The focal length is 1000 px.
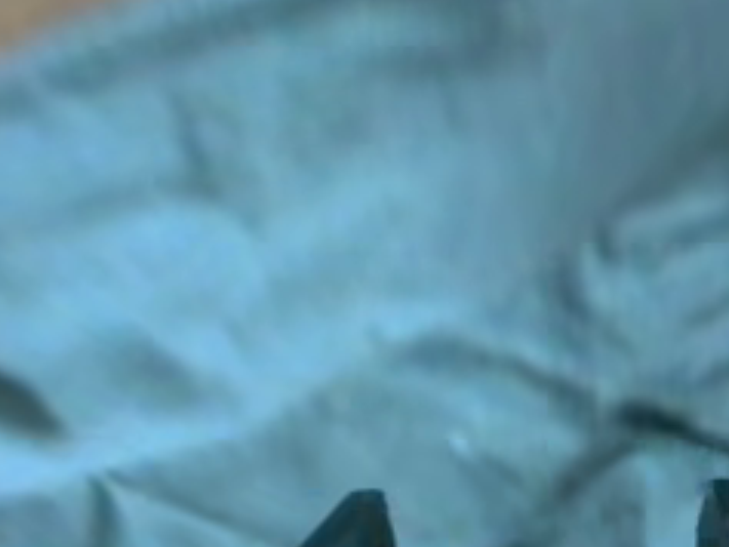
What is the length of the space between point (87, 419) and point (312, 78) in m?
0.095

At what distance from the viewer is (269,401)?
0.742ft

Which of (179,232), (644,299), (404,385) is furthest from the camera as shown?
(179,232)

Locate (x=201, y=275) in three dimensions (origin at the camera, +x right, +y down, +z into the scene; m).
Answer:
(-0.035, 0.000, 0.234)

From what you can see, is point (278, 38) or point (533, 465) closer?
point (533, 465)

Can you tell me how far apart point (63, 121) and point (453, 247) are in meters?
0.104

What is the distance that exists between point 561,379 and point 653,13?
75 millimetres

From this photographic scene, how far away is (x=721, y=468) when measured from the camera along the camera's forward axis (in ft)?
0.602

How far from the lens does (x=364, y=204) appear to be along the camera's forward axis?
0.710 feet

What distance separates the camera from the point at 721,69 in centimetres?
18.3

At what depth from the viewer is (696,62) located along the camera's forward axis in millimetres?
185

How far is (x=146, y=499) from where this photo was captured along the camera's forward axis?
0.778 feet

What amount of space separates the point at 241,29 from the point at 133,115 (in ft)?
0.110

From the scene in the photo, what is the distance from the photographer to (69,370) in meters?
0.249

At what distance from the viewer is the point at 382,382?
214 millimetres

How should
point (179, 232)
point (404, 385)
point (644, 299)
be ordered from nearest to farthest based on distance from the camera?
point (644, 299), point (404, 385), point (179, 232)

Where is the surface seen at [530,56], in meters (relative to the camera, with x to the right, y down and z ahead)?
(0.034, -0.044, 0.200)

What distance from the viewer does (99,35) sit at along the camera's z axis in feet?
0.811

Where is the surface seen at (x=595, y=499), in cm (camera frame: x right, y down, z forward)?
(4.5, 4.4, 19.4)

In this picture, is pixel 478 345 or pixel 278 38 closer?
pixel 478 345

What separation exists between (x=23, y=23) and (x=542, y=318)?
150 millimetres

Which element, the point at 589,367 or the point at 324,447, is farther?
the point at 324,447

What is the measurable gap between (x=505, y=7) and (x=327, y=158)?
5.1 centimetres
